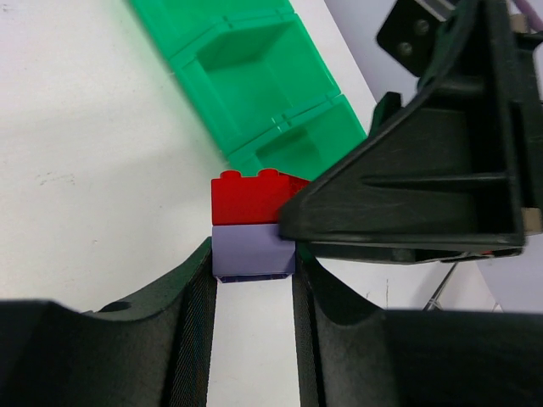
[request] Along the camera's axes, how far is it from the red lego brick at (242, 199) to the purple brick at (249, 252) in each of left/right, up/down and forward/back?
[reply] right by 3 millimetres; down by 20 millimetres; back by 3 millimetres
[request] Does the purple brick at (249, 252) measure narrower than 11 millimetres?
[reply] no
